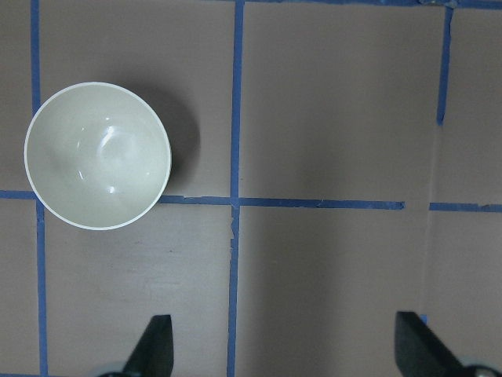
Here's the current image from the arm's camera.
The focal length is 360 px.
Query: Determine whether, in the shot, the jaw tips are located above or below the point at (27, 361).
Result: In the shot, the jaw tips are above the point at (27, 361).
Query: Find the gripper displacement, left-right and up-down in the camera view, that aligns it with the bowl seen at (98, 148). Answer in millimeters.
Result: 202 millimeters to the left and 75 millimeters up, roughly.
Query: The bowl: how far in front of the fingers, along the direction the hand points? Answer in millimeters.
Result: 289 millimeters ahead.
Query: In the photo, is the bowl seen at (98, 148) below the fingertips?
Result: No.
